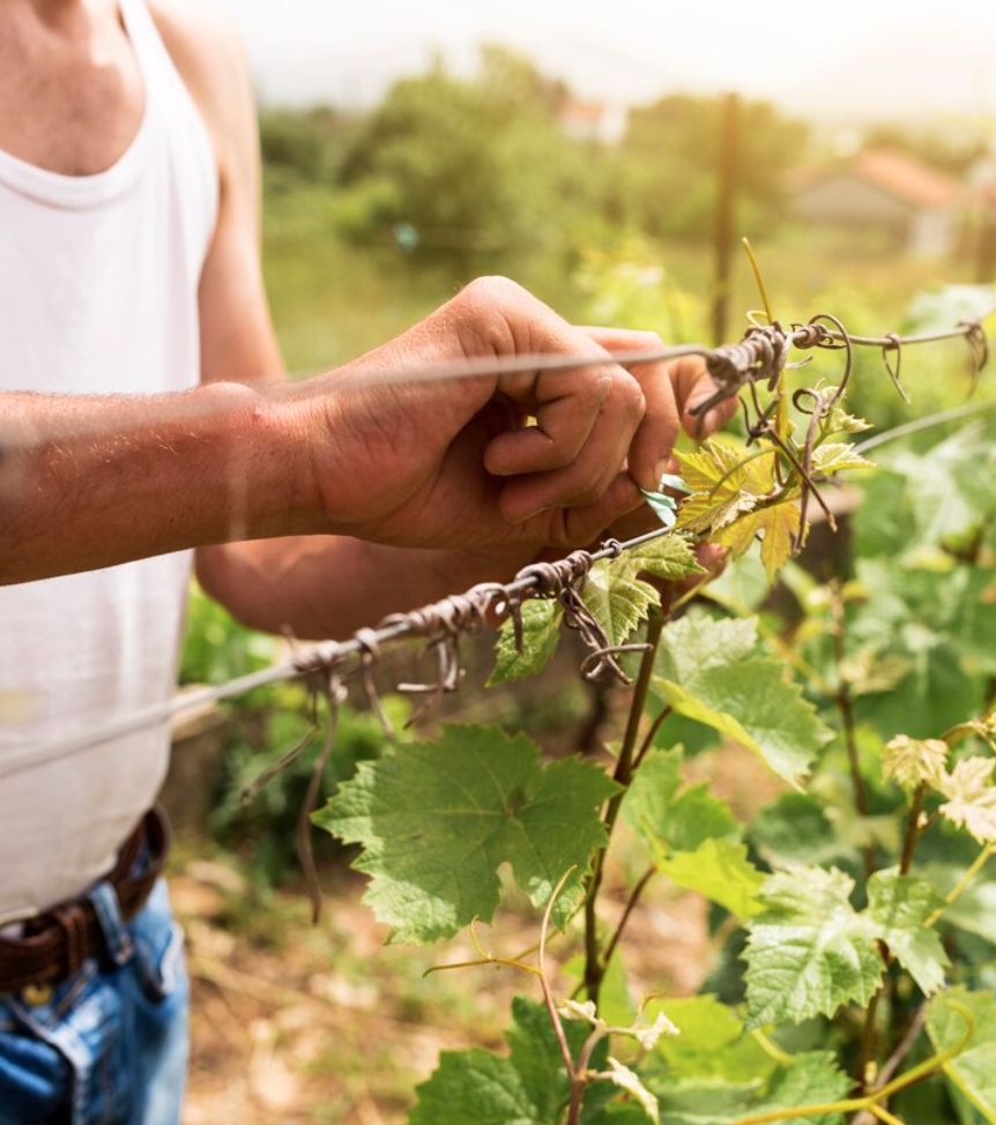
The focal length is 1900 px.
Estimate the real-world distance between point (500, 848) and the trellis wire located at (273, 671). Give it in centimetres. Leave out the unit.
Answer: 17.8
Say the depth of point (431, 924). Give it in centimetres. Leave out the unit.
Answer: 78.4
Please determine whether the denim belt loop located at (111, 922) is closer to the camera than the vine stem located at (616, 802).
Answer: no
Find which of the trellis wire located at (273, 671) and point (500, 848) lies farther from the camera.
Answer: point (500, 848)
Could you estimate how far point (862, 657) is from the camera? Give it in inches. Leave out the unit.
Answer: 44.2
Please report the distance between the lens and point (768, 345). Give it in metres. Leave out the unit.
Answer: 0.761
